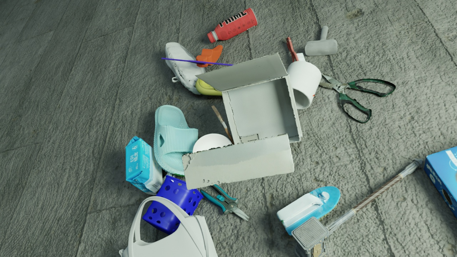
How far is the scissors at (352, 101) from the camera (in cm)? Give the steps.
Edge pixels: (319, 83), (394, 90)
Physical size across the line of sight ≈ 19.3 cm
Size in pixels = √((394 - 319)² + (90 - 83)²) = 75 px
Focal length ≈ 330 px
Depth = focal length · physical size / size in pixels = 330 · 19.3 / 75 = 84.9 cm
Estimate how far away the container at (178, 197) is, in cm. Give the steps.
Edge pixels: (185, 181), (155, 228)
Physical size across the line of sight ≈ 12.9 cm
Size in pixels = √((185 - 155)² + (228 - 181)²) = 56 px
Depth = focal length · physical size / size in pixels = 330 · 12.9 / 56 = 76.0 cm
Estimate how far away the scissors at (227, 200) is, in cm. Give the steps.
Edge pixels: (211, 186), (248, 218)
Physical size across the line of sight ≈ 11.6 cm
Size in pixels = √((248 - 211)² + (218 - 186)²) = 49 px
Depth = focal length · physical size / size in pixels = 330 · 11.6 / 49 = 78.1 cm
